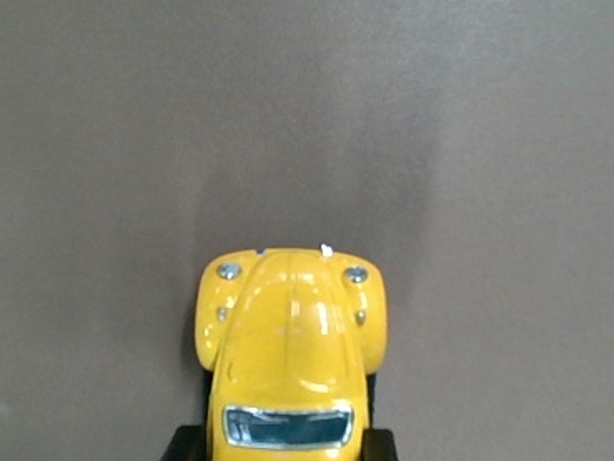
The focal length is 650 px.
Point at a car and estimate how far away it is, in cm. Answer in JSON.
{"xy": [290, 327], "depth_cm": 14.5}
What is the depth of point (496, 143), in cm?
18.4
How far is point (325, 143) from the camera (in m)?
0.180
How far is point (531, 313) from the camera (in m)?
0.188
